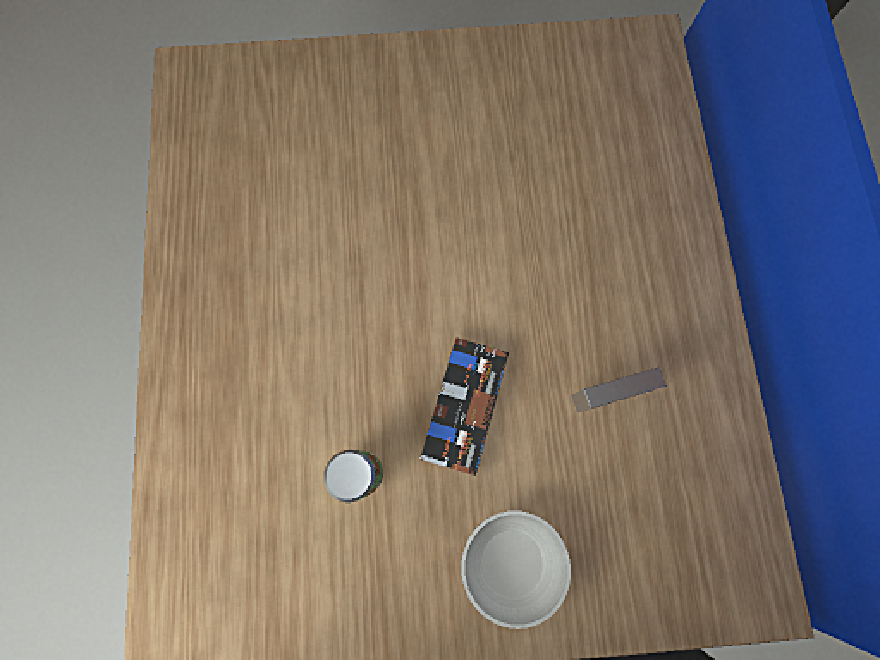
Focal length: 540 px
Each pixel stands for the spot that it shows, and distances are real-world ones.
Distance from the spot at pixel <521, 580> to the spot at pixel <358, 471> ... 11.6in
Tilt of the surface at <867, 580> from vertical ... 0°
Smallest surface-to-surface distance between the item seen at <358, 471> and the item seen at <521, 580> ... 5.8in
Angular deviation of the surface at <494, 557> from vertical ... 90°
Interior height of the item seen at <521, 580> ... 1.6in
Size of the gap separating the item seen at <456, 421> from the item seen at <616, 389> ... 4.4in
